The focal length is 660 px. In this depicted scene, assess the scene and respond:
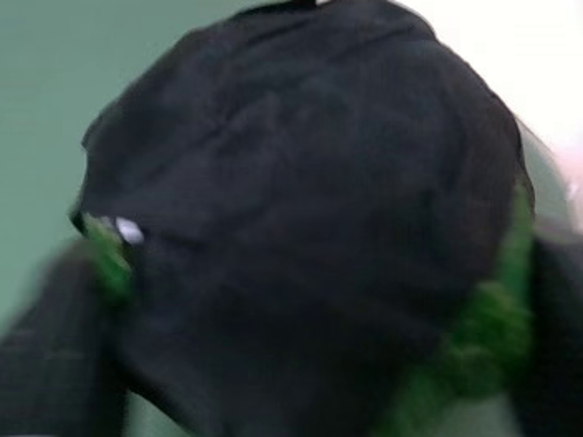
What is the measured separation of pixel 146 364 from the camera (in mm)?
73

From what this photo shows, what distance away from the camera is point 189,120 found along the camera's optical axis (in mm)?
80

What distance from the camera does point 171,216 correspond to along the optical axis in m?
0.072

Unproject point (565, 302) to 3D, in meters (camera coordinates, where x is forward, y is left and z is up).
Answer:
(0.073, -0.029, -0.009)

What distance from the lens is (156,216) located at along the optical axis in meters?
0.072

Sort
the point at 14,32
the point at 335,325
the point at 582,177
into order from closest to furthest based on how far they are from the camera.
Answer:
the point at 335,325
the point at 582,177
the point at 14,32

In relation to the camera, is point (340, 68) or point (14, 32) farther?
point (14, 32)

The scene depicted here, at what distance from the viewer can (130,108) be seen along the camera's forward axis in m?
0.086

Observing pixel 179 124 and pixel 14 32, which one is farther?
pixel 14 32

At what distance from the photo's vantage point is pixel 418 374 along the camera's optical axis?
0.072 meters

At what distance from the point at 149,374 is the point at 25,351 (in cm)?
1.4

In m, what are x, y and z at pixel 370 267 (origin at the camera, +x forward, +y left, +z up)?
(0.068, -0.008, -0.005)

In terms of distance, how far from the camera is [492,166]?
0.250ft

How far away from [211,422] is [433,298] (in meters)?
0.027

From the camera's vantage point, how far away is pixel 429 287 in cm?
6.9

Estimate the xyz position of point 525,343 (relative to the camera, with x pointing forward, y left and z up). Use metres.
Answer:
(0.077, -0.027, -0.014)

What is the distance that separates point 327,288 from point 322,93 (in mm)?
23

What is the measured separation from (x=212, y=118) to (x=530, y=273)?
4.2cm

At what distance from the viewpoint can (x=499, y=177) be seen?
76mm

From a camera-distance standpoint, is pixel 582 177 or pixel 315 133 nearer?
pixel 315 133

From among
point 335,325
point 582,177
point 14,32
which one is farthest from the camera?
point 14,32

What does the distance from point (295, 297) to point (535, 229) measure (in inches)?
1.33
